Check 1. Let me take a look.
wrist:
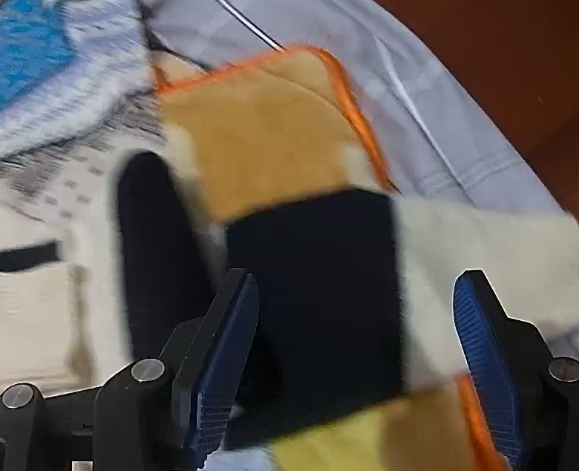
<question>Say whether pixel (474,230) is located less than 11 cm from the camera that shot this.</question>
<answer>nope</answer>
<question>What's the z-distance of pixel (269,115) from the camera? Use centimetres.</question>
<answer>about 29.9 cm</answer>
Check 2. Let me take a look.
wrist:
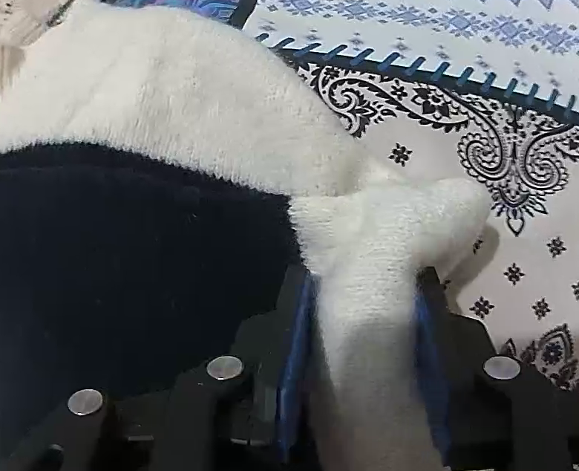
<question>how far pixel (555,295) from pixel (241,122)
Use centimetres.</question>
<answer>about 12.0 cm</answer>
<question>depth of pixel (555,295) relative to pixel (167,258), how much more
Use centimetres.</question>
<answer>about 2.5 cm</answer>
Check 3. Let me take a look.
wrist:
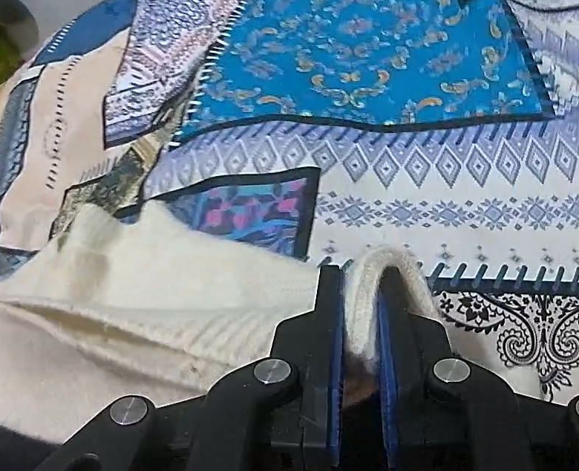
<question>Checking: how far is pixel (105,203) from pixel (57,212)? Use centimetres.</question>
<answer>about 15.5 cm</answer>
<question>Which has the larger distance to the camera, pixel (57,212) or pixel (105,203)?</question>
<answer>pixel (57,212)</answer>
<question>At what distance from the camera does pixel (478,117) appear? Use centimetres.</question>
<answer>about 25.3 cm</answer>
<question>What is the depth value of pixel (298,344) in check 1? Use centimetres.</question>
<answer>about 21.4 cm</answer>
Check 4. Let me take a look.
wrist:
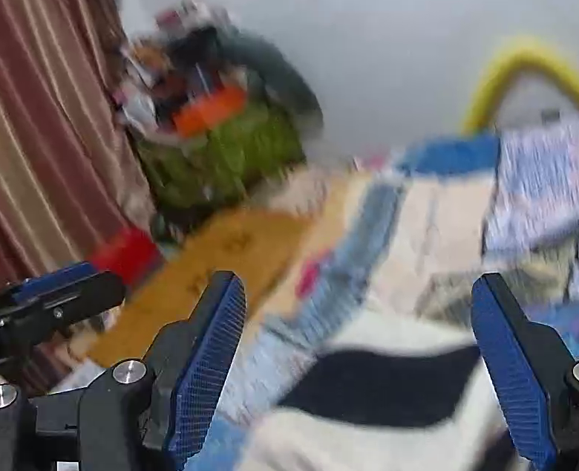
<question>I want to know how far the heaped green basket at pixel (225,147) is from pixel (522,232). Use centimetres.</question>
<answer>about 123.5 cm</answer>
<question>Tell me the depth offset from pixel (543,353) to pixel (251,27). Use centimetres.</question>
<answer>about 171.1 cm</answer>
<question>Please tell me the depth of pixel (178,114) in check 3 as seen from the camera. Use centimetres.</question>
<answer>about 36.4 cm</answer>
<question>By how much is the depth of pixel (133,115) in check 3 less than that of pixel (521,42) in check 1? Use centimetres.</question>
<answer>35.3 cm</answer>
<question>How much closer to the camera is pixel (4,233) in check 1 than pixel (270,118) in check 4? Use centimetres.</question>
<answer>153.0 cm</answer>
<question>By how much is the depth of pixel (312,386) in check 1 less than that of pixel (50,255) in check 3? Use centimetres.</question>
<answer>7.2 cm</answer>
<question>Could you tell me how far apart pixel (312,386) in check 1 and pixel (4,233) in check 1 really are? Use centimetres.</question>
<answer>about 24.5 cm</answer>
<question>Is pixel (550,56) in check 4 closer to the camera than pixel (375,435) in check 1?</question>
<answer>nope</answer>
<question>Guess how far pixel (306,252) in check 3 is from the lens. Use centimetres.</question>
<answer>about 21.0 cm</answer>
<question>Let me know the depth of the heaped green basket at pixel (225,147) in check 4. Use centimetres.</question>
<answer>about 165.5 cm</answer>
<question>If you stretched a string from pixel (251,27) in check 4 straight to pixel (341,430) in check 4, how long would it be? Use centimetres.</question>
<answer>about 180.0 cm</answer>
